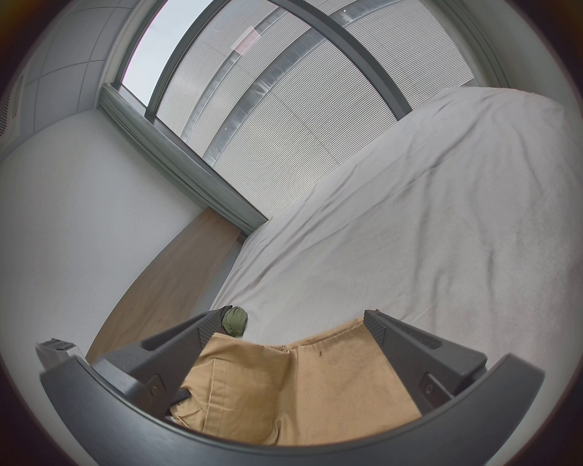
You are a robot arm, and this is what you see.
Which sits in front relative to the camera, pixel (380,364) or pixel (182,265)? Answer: pixel (380,364)
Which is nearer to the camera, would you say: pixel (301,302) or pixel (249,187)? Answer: pixel (301,302)
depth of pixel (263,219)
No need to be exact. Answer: 140cm
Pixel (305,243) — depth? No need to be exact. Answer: 58cm
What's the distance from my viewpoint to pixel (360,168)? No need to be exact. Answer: 67cm
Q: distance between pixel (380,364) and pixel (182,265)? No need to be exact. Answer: 117cm
